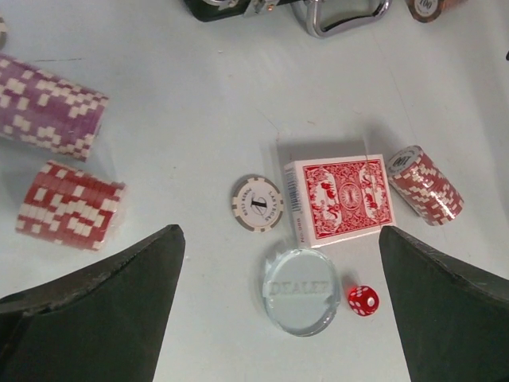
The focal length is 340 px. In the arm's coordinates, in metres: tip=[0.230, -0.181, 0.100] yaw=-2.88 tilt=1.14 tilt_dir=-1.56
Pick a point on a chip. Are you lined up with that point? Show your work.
Chip: at (257, 196)
Where the gripper would land if lowered straight down: (213, 241)
Offset right in the picture ≈ 0.031 m
Offset up in the picture ≈ 0.033 m
Picture right, in the arm's axes = (cos(yaw), sin(yaw)) = (cos(-2.88), sin(-2.88)) = (-0.966, -0.259)
Picture up, in the arm's axes = (-sin(yaw), cos(yaw)) = (0.259, -0.966)
Move = offset right * picture right + offset up * picture up = 0.031 * (-0.966, -0.259) + 0.033 * (0.259, -0.966) = (-0.021, -0.040) m
Target = tip + move = (0.230, -0.181) + (-0.021, -0.040) = (0.209, -0.221) m
Distance to move = sqrt((-0.021)^2 + (-0.040)^2) = 0.045 m
Lined up (within 0.02 m)? 0.045 >= 0.02, so no
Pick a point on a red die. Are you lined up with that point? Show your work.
Red die: at (362, 298)
Where the gripper would land if lowered straight down: (213, 241)
Offset right in the picture ≈ 0.117 m
Offset up in the picture ≈ -0.042 m
Picture right, in the arm's axes = (cos(yaw), sin(yaw)) = (cos(-2.88), sin(-2.88)) = (-0.966, -0.259)
Picture up, in the arm's axes = (-sin(yaw), cos(yaw)) = (0.259, -0.966)
Move = offset right * picture right + offset up * picture up = 0.117 * (-0.966, -0.259) + (-0.042) * (0.259, -0.966) = (-0.124, 0.010) m
Target = tip + move = (0.230, -0.181) + (-0.124, 0.010) = (0.106, -0.171) m
Distance to move = sqrt((-0.124)^2 + 0.010^2) = 0.124 m
Lined up (within 0.02 m)? 0.124 >= 0.02, so no
